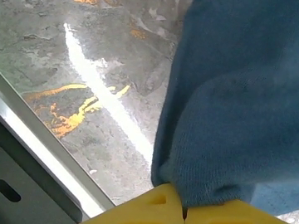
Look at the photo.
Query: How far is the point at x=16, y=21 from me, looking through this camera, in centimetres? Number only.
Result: 13.1
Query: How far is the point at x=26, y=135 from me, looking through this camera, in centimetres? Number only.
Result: 16.0
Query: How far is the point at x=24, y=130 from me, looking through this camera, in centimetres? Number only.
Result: 15.8
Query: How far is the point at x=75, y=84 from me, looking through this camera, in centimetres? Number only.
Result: 14.6
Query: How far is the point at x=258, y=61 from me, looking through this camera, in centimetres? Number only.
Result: 13.5
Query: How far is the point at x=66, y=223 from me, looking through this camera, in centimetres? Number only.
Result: 18.0
